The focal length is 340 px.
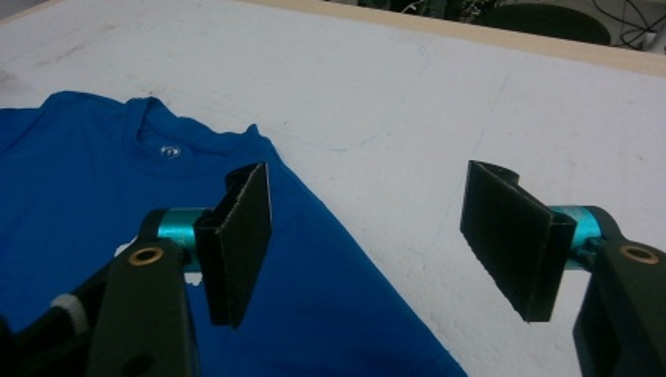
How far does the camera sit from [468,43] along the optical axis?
0.343m

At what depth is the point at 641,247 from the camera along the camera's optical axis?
65 mm

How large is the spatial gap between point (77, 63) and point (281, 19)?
0.805ft

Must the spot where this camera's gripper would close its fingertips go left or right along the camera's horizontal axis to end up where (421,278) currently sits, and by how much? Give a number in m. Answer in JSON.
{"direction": "right", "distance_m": 0.040}

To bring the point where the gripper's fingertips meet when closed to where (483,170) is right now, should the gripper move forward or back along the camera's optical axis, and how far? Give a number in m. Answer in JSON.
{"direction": "back", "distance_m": 0.020}

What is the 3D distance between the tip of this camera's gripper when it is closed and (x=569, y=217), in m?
0.058

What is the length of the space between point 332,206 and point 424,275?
0.238 feet

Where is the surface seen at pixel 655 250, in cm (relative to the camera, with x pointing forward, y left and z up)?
(6.5, -6.2, -1.2)

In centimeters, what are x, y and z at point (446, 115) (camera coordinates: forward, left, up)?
(27.3, -9.2, 5.8)

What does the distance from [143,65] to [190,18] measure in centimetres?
12.0

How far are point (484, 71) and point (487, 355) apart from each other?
24.7cm

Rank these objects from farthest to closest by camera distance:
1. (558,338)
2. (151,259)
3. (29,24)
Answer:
(29,24) → (558,338) → (151,259)

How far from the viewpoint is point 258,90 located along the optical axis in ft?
1.056

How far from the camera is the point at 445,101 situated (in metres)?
0.285

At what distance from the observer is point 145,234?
7.7 cm

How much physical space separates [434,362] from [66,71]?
0.469 metres

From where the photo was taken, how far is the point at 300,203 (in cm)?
21.8

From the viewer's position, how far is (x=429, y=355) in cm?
15.3

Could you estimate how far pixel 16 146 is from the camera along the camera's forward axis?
0.946 feet

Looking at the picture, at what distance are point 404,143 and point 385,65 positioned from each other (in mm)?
112

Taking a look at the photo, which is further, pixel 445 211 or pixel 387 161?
pixel 387 161

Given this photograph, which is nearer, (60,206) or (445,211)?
(445,211)

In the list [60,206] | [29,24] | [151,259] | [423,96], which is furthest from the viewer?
[29,24]

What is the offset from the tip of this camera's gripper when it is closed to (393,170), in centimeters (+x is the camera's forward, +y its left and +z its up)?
(12.7, -3.4, 1.9)

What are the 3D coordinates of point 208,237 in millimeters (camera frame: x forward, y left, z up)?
(70, 26, -10)

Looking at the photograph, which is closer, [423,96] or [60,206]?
[60,206]

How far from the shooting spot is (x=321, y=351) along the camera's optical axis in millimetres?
162
